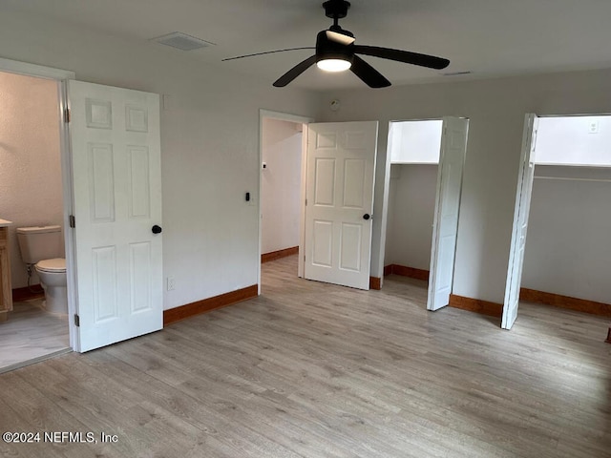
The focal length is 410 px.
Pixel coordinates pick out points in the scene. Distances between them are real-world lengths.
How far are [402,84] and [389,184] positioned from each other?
1255 millimetres

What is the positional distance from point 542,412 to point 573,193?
2920 mm

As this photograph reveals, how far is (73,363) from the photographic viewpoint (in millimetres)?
3084

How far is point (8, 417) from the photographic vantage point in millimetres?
2414

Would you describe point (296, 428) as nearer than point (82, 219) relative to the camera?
Yes

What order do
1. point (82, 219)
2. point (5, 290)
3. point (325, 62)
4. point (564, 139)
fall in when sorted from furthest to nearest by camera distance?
point (564, 139) → point (5, 290) → point (82, 219) → point (325, 62)

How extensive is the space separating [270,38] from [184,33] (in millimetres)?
631

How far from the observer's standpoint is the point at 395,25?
274 cm

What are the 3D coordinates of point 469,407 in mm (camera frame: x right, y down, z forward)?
(1064, 1163, 2693)

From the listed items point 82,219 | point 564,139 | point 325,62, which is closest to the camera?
point 325,62

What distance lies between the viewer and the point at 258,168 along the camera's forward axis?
4.66 m

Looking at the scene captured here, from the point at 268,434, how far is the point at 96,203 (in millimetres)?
2104

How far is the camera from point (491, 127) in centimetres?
433

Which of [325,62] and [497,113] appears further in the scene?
[497,113]

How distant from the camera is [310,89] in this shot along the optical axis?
205 inches

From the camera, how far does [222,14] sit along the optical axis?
2633 millimetres

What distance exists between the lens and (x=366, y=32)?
2.91m

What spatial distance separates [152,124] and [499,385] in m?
3.36

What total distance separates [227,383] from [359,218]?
9.20 feet

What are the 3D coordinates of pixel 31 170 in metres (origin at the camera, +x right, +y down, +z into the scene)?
(-2.91, -0.62, 4.39)

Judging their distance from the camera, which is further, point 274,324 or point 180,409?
point 274,324

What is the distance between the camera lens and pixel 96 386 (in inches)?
109

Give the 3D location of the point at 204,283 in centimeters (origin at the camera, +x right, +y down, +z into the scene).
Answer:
(-103, 56, 424)
